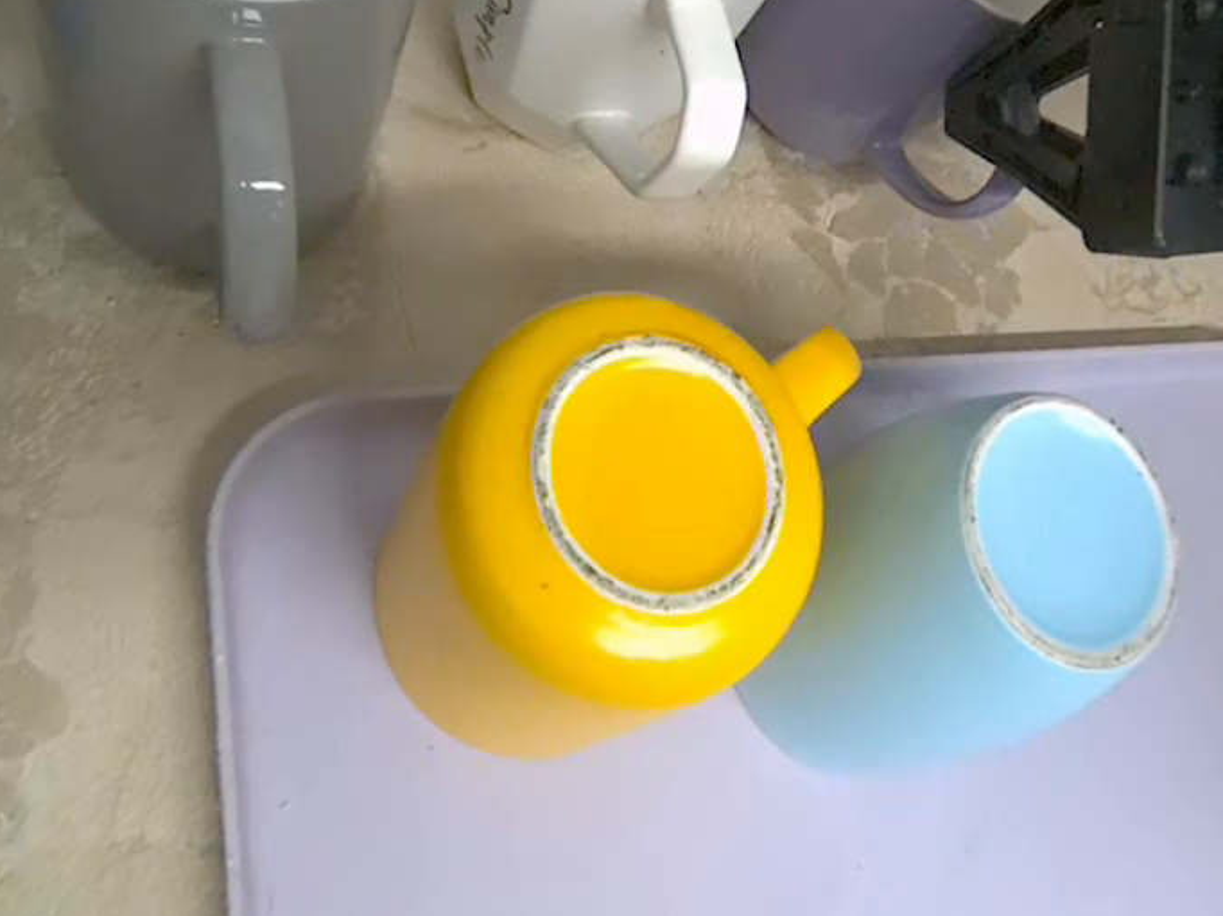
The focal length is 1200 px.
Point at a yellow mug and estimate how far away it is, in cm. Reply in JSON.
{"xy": [648, 486], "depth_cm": 23.0}
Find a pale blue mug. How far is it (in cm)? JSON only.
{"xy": [962, 599], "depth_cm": 24.7}
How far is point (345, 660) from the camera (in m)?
0.291
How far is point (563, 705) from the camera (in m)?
0.232
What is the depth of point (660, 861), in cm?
30.5
